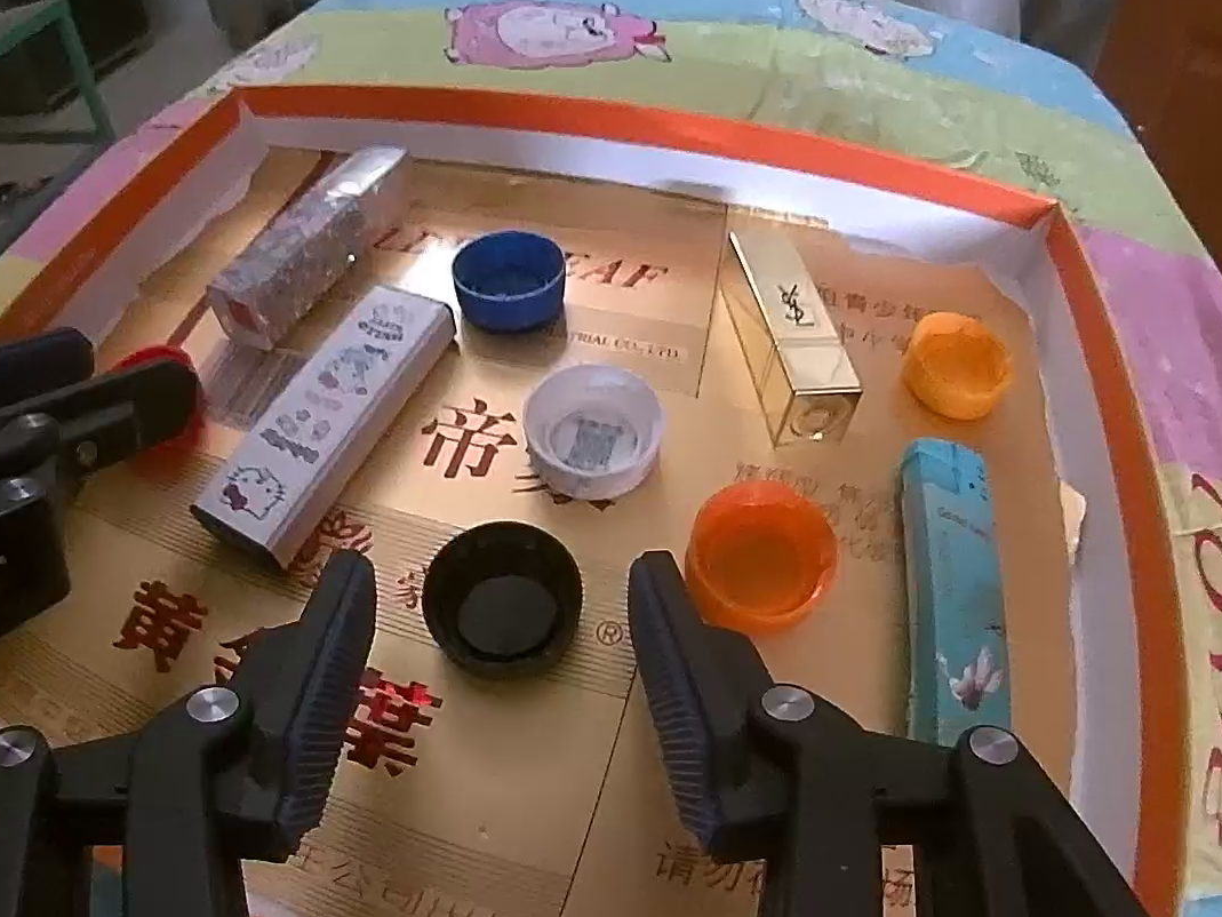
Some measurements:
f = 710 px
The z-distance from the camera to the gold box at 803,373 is 0.147 m.
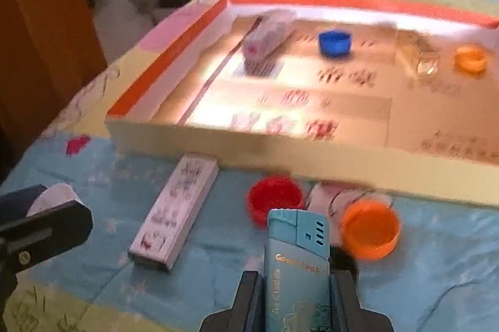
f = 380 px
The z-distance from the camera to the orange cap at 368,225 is 0.192 m.
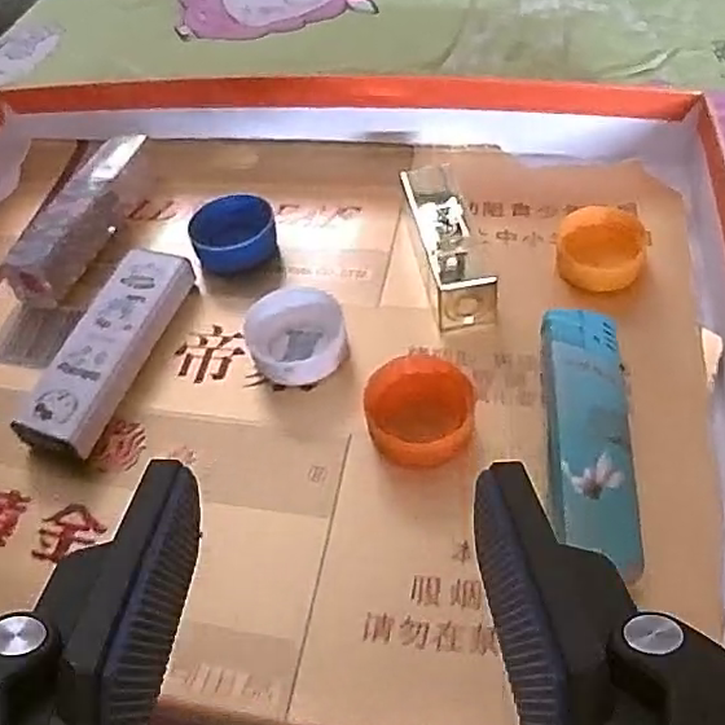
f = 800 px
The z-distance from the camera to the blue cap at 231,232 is 0.280 m.
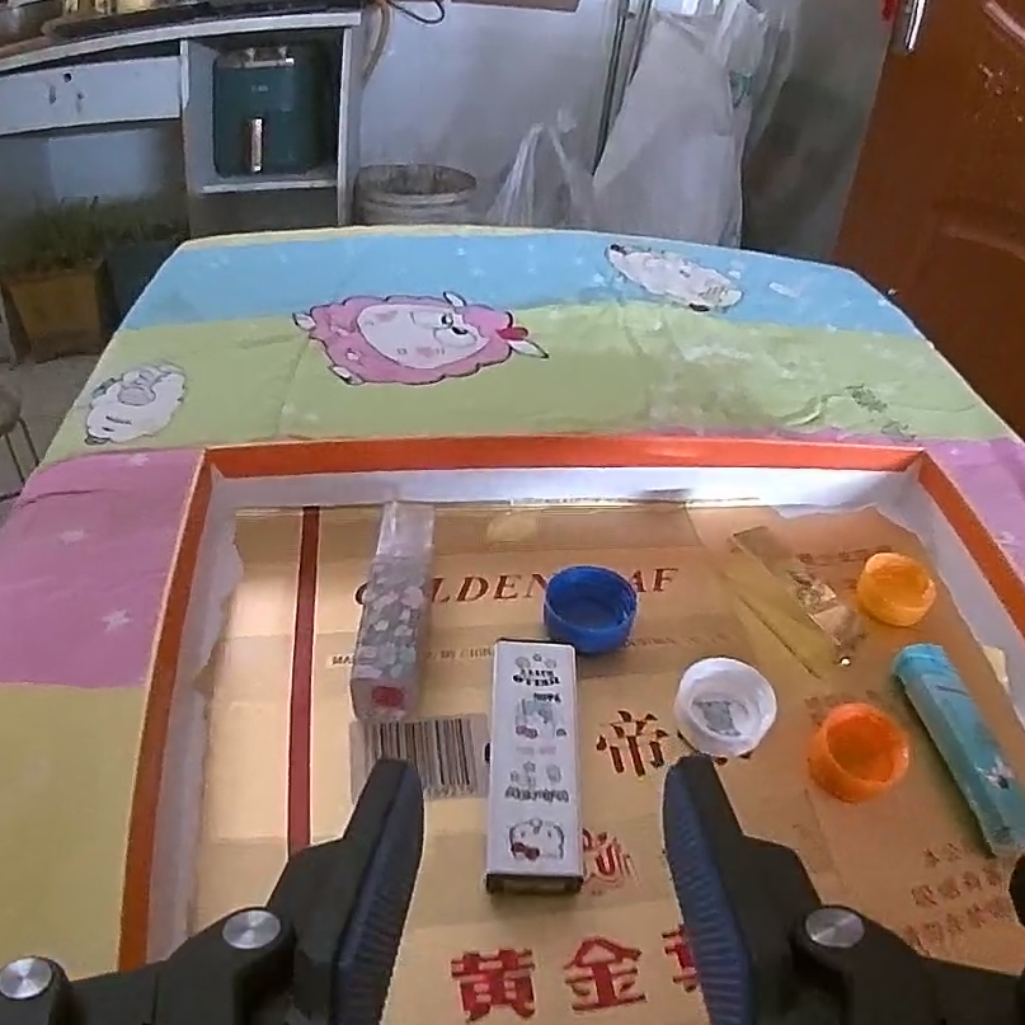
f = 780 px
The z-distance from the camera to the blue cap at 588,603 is 0.259 m.
